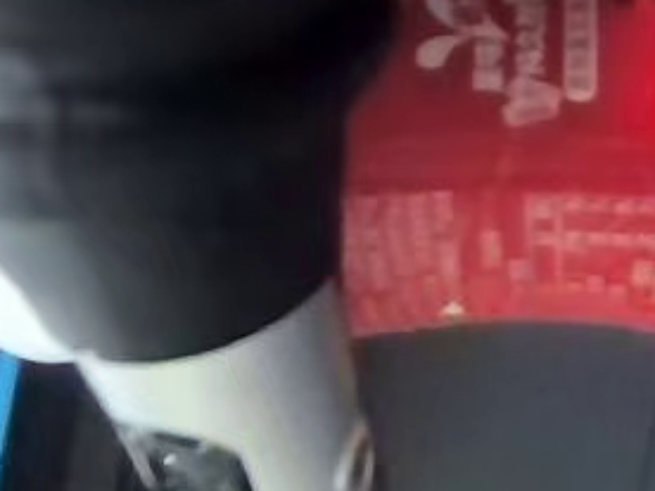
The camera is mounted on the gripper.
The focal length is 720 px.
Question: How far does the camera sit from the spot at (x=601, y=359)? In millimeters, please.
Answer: 430 millimetres

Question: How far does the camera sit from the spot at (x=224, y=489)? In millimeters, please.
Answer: 79 millimetres

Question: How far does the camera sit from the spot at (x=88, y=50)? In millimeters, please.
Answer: 49 millimetres

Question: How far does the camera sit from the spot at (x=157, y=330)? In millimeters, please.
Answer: 66 millimetres

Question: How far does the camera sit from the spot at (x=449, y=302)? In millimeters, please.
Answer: 90 millimetres

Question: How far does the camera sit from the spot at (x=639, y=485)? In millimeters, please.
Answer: 429 millimetres

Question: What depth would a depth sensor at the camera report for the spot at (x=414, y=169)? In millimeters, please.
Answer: 80 millimetres

